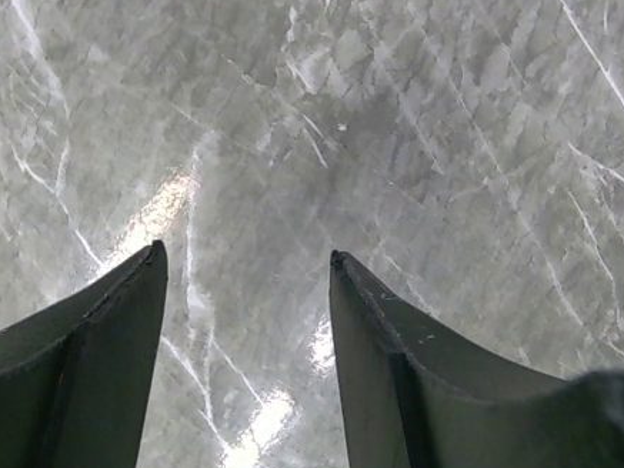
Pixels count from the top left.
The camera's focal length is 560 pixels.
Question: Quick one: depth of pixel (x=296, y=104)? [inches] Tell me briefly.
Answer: Looking through the camera, pixel (x=296, y=104) is about 11.7 in away.

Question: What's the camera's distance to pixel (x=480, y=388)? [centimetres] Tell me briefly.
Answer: Pixel (x=480, y=388) has a depth from the camera of 6.7 cm.

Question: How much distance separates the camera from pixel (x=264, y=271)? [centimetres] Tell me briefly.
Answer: The range from the camera to pixel (x=264, y=271) is 30.3 cm.

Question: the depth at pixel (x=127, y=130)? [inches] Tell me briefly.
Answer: Seen from the camera, pixel (x=127, y=130) lies at a depth of 11.3 in.

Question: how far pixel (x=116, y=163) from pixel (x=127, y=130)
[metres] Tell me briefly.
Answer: Straight-line distance, pixel (x=116, y=163) to pixel (x=127, y=130): 0.019 m.

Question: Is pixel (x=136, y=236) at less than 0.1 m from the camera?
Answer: no

